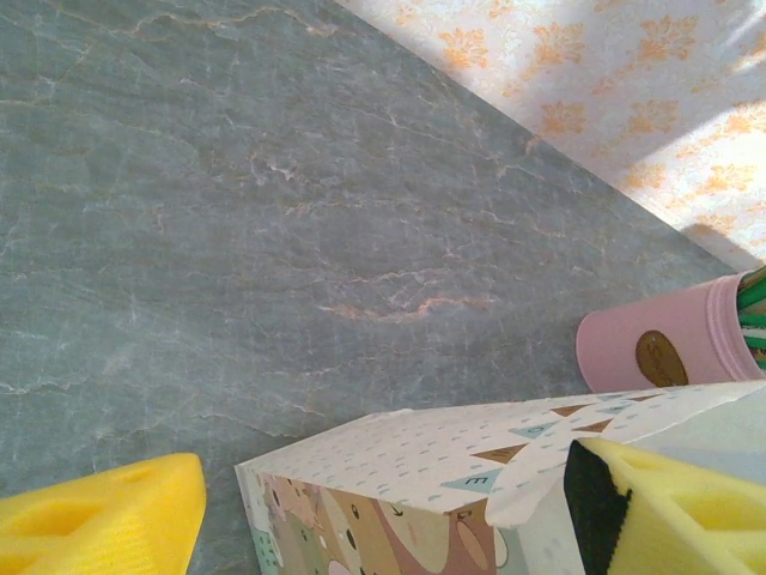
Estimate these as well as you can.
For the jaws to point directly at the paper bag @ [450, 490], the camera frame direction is down.
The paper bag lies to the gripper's right.
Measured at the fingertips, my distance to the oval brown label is 0.411 m.
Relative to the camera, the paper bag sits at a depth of 0.123 m.
